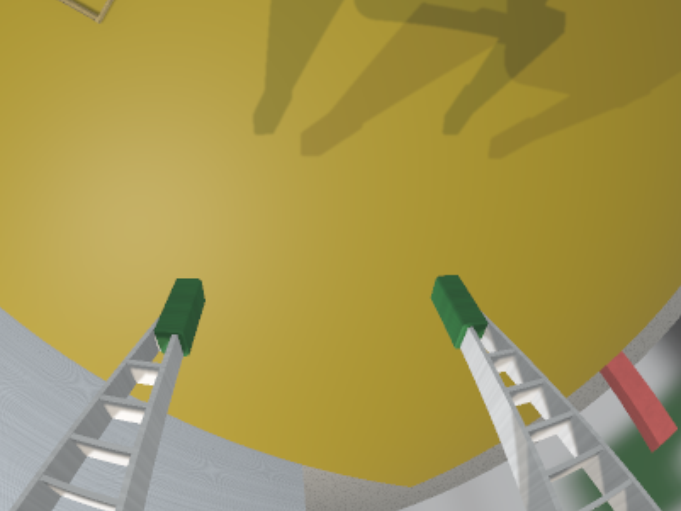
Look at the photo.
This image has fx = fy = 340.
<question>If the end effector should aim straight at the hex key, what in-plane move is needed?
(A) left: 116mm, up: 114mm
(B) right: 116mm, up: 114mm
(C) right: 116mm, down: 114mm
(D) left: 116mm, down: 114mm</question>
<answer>A</answer>
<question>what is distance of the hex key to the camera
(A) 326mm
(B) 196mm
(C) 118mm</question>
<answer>C</answer>
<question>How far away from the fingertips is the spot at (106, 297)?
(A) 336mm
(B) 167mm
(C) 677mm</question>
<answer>B</answer>
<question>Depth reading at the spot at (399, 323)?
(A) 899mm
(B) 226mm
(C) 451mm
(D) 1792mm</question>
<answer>B</answer>
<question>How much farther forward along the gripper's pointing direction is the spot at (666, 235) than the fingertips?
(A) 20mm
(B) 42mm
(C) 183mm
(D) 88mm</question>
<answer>D</answer>
